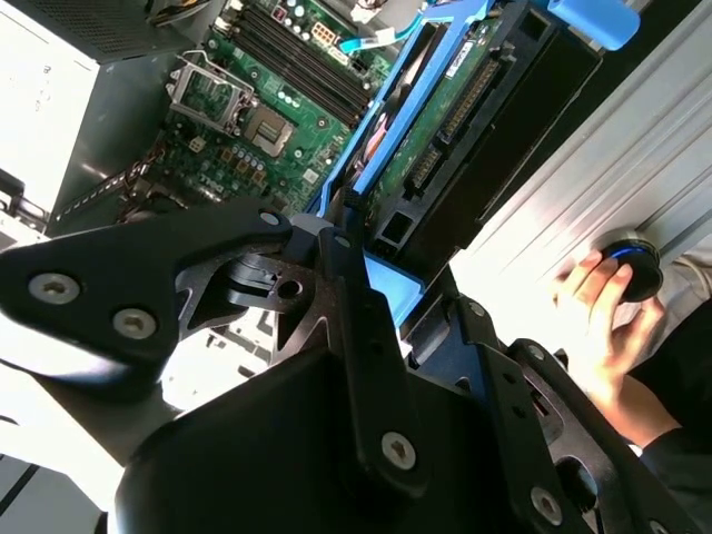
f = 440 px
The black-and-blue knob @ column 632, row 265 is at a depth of 17 inches.
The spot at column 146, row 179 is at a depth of 18 inches.
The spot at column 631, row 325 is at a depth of 19 inches.
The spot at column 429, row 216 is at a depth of 5 inches.
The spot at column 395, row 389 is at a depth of 3 inches.
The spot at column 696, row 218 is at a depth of 18 inches.
